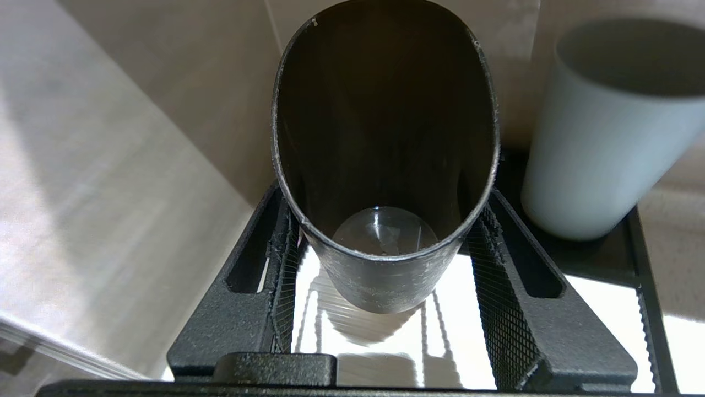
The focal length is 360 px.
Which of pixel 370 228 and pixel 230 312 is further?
pixel 370 228

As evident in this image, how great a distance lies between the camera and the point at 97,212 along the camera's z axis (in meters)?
0.163

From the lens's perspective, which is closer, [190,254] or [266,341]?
[266,341]

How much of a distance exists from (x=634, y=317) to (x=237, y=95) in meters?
0.271

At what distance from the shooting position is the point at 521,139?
27.5 centimetres

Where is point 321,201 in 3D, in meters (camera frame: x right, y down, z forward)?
(-0.010, -0.001, 0.115)

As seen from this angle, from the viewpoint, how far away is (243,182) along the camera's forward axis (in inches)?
10.64

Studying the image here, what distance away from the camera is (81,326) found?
0.164m

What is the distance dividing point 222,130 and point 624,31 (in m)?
0.232

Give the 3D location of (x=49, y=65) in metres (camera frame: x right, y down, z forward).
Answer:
(-0.117, -0.053, 0.138)

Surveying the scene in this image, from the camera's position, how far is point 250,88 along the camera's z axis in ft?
0.861

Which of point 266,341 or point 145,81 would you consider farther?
point 145,81

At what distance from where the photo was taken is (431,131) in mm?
101

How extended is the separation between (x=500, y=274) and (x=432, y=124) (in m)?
0.045

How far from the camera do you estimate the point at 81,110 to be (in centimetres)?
15.0

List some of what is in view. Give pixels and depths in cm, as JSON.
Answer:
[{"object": "black tumbler", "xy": [386, 154], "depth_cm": 11.7}]

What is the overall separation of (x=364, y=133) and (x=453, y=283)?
13.4 cm

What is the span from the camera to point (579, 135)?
0.551 ft
